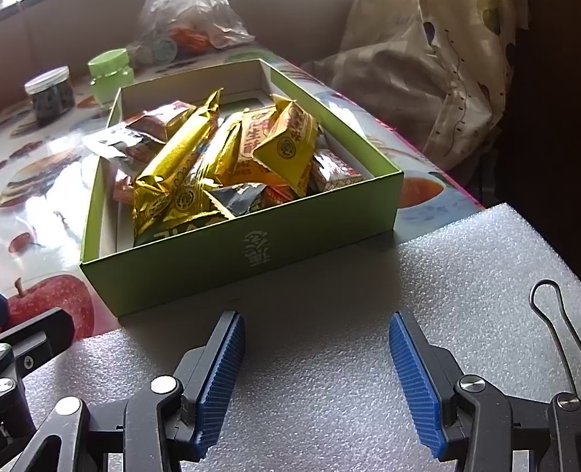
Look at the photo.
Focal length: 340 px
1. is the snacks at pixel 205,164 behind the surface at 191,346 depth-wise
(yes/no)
Yes
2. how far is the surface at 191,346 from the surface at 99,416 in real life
Approximately 0.06 metres
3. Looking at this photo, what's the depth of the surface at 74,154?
Approximately 0.27 metres
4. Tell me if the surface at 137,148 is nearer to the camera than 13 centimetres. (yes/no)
No
